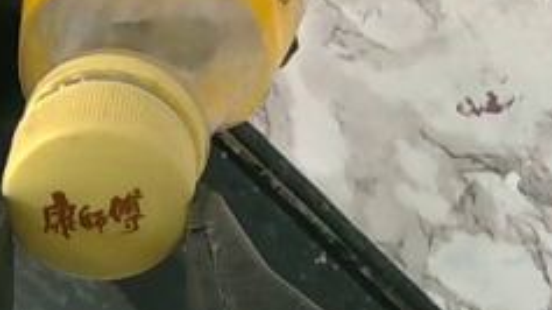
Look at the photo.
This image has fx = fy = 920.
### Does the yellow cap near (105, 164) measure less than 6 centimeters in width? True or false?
true

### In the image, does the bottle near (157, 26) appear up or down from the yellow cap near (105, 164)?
up

